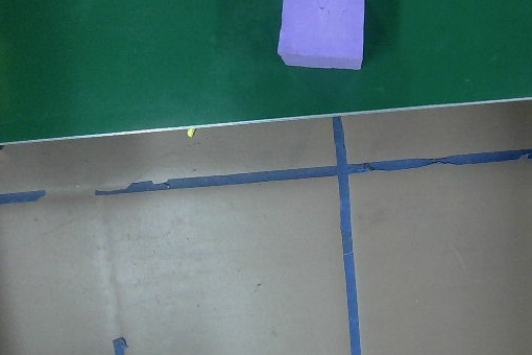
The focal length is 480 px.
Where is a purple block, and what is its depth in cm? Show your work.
Location: (321, 33)
Opposite edges: (282, 16), (363, 20)
Span in the image = sqrt((363 - 282)**2 + (20 - 16)**2) = 81 px
True span ~ 6.0 cm
Depth = focal length * true span / span in the image = 480 * 6.0 / 81 = 35.6 cm
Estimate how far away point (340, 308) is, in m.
0.498
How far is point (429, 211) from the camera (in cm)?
48.4
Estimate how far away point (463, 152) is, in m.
0.477
